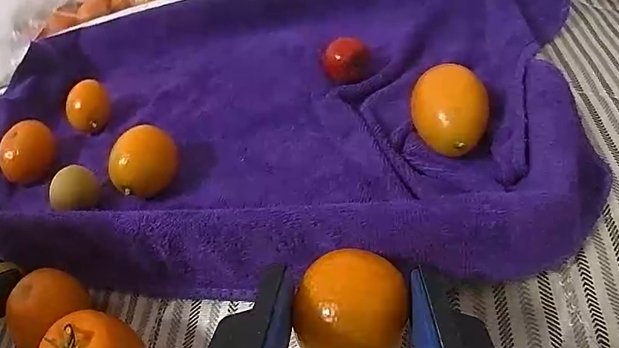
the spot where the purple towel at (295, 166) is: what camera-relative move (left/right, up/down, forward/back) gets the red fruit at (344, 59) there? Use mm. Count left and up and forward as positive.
(21, -53, -25)

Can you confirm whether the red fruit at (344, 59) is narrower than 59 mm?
yep

